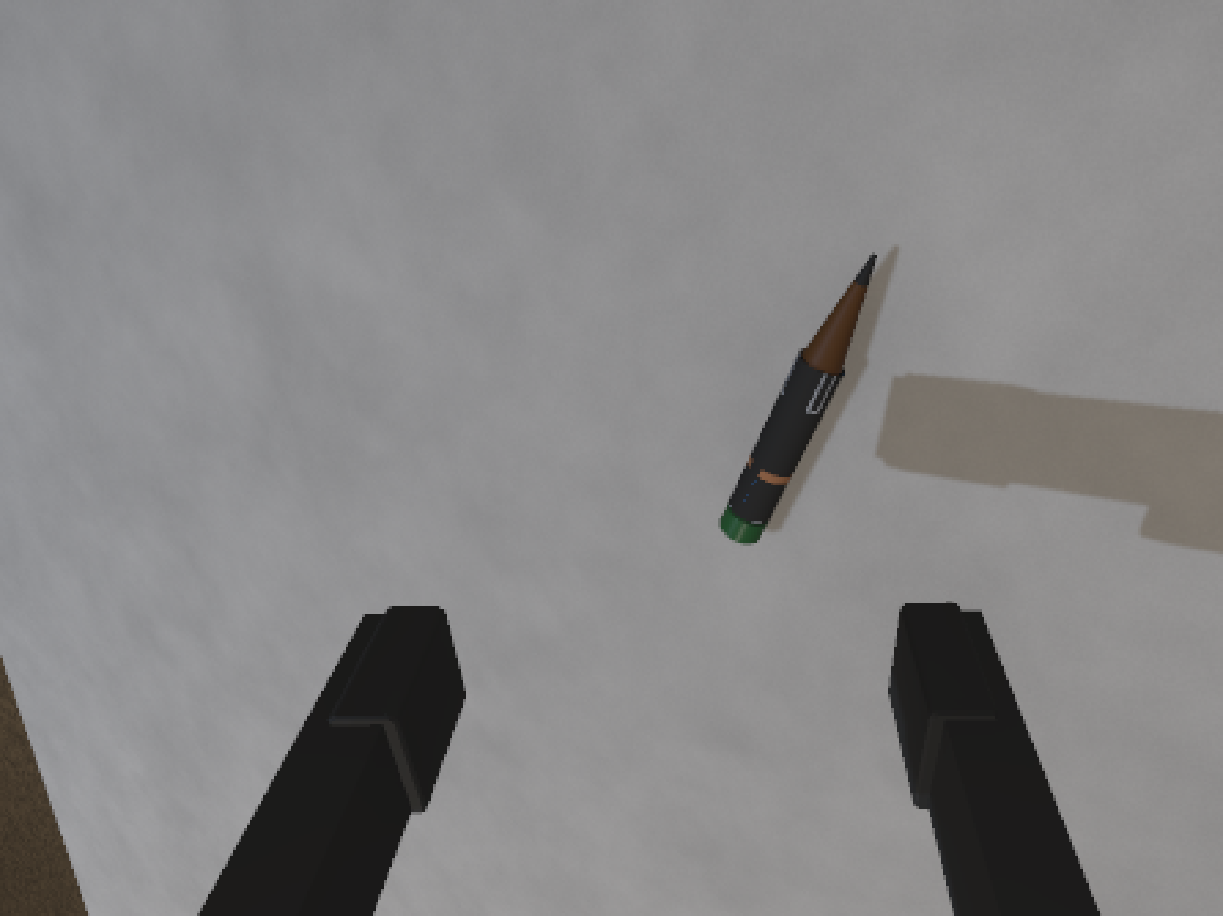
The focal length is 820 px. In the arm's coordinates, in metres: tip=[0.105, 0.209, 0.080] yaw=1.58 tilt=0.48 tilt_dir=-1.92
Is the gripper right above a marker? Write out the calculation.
Marker: pixel (793, 418)
Going straight down, the gripper lands at: (834, 484)
Offset right in the picture ≈ -0.008 m
Offset up in the picture ≈ 0.021 m
Picture right, in the arm's axes = (cos(yaw), sin(yaw)) = (cos(1.58), sin(1.58)) = (-0.009, 1.000)
Picture up, in the arm's axes = (-sin(yaw), cos(yaw)) = (-1.000, -0.009)
Move = offset right · picture right + offset up · picture up = -0.008 · (-0.009, 1.000) + 0.021 · (-1.000, -0.009) = (-0.021, -0.008) m
Goal = tip + move = (0.105, 0.209) + (-0.021, -0.008) = (0.084, 0.201) m
Distance to move = √((-0.021)² + (-0.008)²) = 0.022 m
Lined up (within 0.02 m)? 0.022 ≥ 0.02, so no
